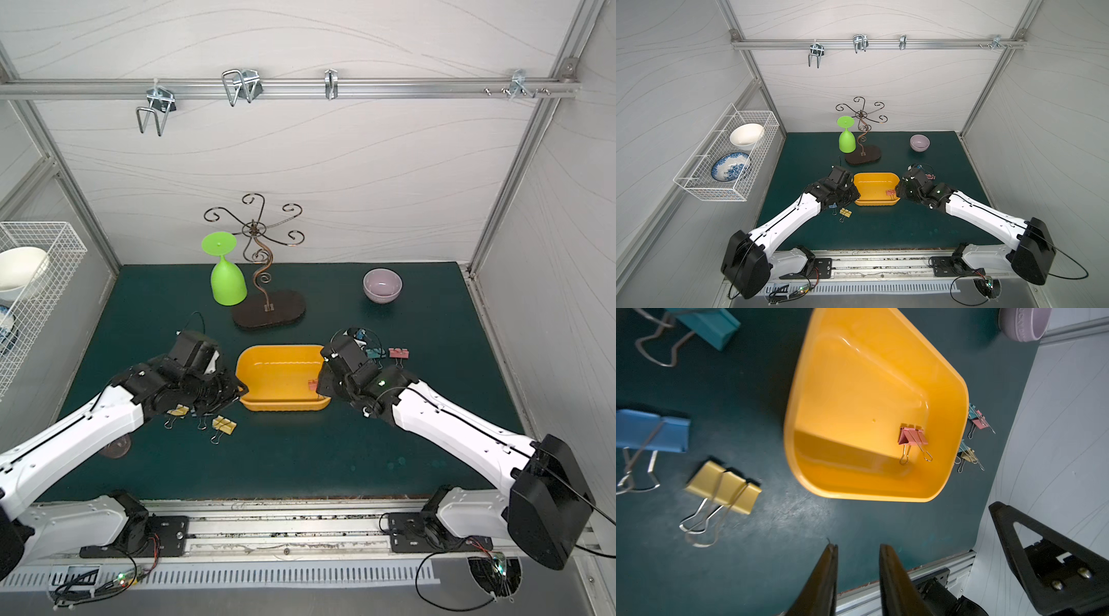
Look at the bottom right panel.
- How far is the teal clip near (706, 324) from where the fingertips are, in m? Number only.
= 0.177
